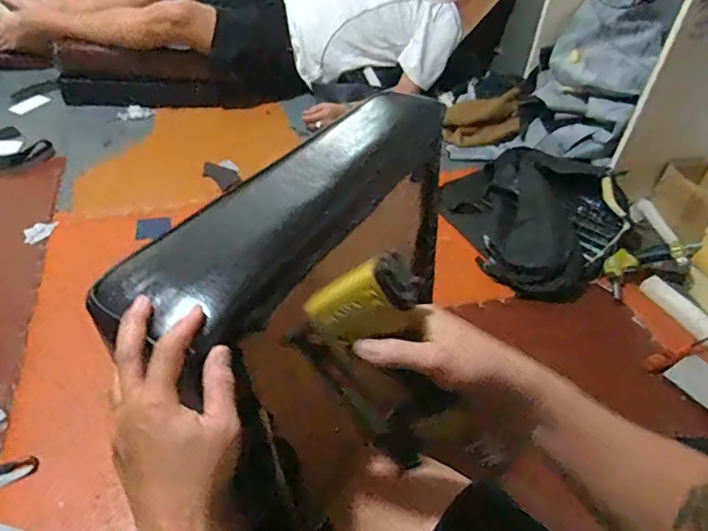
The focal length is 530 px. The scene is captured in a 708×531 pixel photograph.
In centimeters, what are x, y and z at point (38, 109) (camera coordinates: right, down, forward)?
(-95.5, -47.3, 160.3)

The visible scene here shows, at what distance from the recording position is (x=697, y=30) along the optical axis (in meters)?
1.226

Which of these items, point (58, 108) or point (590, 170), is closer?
point (590, 170)

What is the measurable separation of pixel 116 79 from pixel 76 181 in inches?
16.66

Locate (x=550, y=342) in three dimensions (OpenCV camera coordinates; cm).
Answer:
(43.9, 17.2, 118.5)

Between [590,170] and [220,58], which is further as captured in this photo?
[220,58]

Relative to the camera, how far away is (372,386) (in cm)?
49.4

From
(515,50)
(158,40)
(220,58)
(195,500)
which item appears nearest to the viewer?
(195,500)

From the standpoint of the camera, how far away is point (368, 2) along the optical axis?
170.9 centimetres

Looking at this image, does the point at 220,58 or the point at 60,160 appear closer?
the point at 60,160

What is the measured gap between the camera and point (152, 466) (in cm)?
36.8

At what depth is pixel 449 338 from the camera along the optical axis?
446 millimetres

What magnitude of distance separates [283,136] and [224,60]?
0.315 m

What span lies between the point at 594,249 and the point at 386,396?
39.49 inches

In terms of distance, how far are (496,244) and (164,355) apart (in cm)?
101.6

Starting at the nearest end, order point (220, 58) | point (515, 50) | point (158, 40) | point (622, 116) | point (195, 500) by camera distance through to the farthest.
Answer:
point (195, 500) → point (622, 116) → point (158, 40) → point (220, 58) → point (515, 50)

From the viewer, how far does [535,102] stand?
159.7 centimetres

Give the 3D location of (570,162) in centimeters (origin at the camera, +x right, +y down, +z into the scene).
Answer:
(58.4, -28.0, 143.5)

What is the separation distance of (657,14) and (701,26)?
364 mm

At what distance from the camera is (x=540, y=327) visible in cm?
119.5

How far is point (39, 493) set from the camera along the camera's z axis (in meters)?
0.826

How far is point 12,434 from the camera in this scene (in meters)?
0.896

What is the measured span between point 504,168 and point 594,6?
0.530 m
